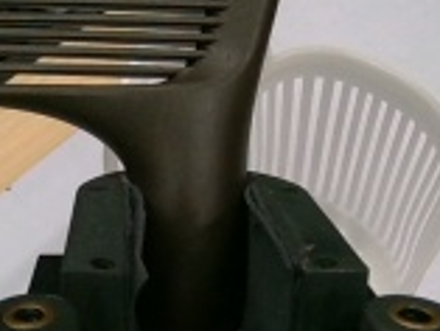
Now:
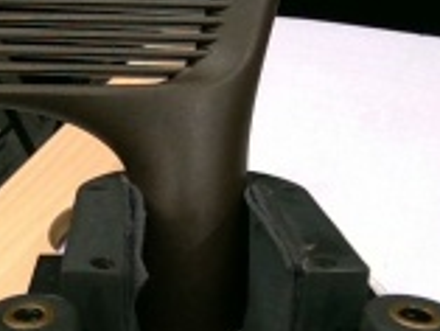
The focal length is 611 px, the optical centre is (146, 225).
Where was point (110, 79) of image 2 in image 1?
moved
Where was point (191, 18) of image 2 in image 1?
moved
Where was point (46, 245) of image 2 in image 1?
hidden
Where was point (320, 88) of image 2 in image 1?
out of view
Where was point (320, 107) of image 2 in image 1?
out of view
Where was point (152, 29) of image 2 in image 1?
moved
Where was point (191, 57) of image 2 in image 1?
moved
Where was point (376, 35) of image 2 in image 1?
out of view
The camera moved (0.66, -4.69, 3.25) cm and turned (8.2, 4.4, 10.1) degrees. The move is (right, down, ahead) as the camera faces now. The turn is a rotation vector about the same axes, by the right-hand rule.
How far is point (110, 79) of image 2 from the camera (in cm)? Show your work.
Same point in image 1: it moved, so can't triangulate
Depth ≈ 10.1 cm
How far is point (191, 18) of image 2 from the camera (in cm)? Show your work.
Same point in image 1: it moved, so can't triangulate
Depth ≈ 9.8 cm
